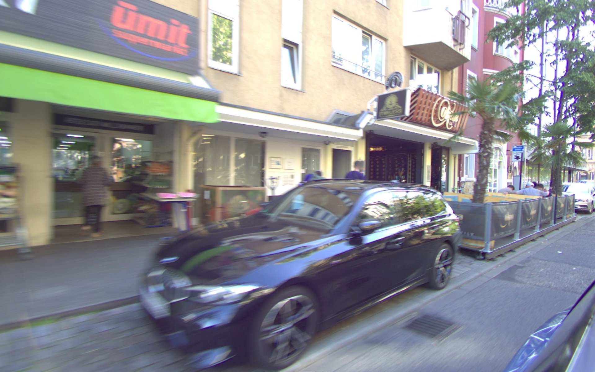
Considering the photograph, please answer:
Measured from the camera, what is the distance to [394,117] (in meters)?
9.93

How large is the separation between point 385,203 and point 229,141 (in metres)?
6.39

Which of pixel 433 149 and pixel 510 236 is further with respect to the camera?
pixel 433 149

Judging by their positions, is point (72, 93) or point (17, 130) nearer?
point (72, 93)

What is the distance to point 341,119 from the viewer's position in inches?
378

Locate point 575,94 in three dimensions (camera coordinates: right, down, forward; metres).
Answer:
(12.88, -3.88, 14.07)

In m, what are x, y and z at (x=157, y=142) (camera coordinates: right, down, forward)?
(-3.65, -1.03, 8.26)

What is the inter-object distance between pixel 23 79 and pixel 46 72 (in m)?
0.24

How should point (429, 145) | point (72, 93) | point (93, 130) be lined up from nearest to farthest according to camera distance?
point (72, 93), point (93, 130), point (429, 145)

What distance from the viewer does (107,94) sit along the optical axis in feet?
12.7

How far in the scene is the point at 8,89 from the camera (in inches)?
129

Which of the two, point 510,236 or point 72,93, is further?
point 510,236

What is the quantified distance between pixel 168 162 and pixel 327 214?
14.5ft

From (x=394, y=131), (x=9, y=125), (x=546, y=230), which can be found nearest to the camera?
(x=9, y=125)

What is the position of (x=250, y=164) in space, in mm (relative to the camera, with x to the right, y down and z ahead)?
(-1384, -558, 9831)

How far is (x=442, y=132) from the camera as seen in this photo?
12.2 m

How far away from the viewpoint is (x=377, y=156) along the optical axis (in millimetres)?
18976

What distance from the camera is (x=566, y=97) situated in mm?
13553

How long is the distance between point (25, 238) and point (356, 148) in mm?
9059

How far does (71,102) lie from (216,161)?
5.49 m

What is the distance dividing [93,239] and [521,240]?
8.99 metres

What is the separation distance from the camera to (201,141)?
28.7ft

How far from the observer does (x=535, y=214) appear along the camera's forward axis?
7723 mm
